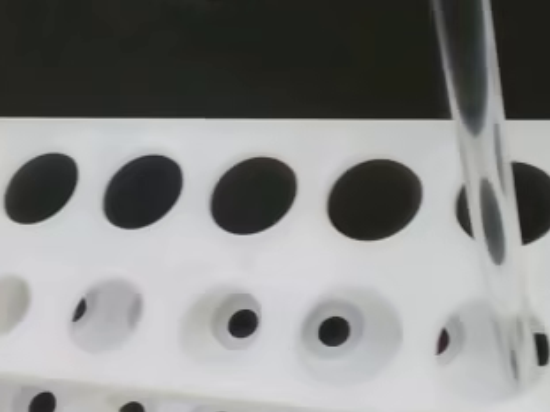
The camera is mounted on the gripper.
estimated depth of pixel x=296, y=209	9.8 inches
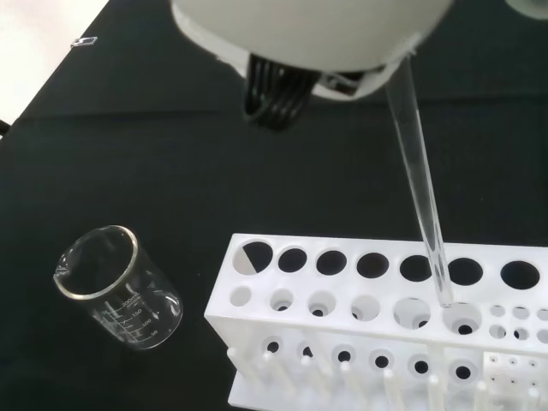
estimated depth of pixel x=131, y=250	17.5 inches
